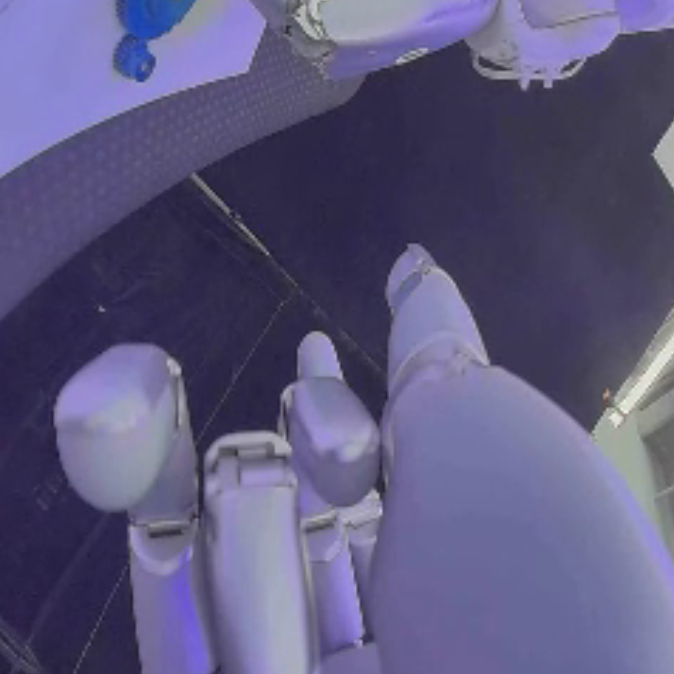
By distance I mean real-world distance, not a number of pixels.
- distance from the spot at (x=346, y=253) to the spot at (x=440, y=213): 24.7 centimeters.
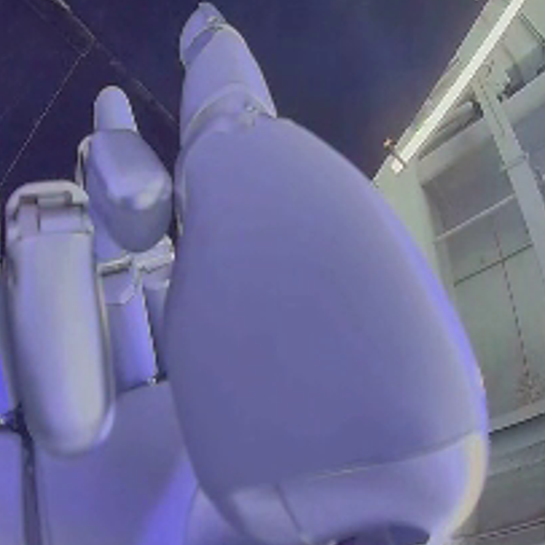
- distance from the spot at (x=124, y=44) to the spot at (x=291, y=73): 47.4 centimeters.
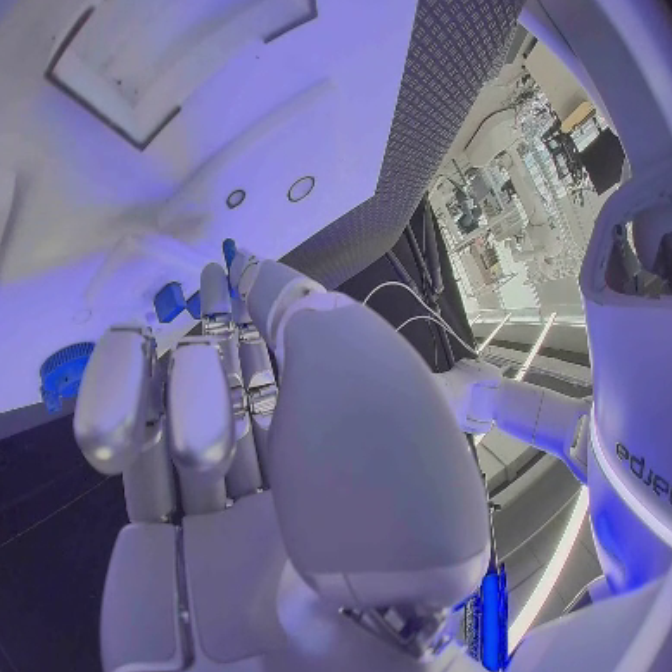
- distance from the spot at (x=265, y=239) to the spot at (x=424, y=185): 24.6 centimeters.
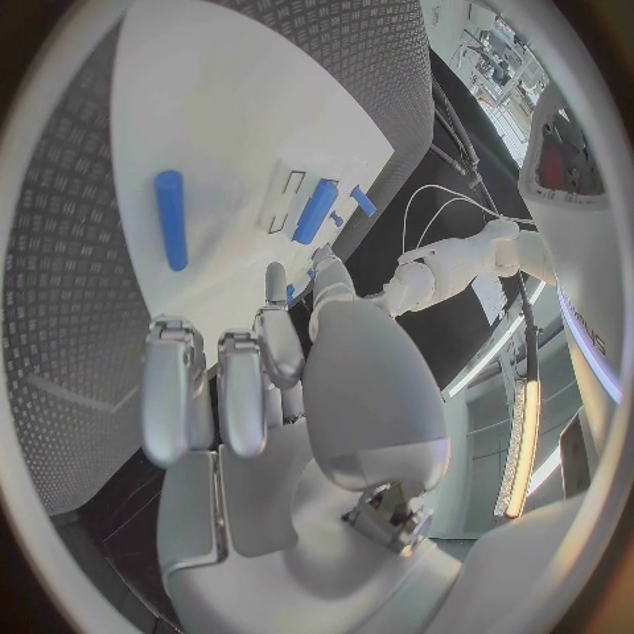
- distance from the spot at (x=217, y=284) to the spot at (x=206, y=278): 2.1 centimeters.
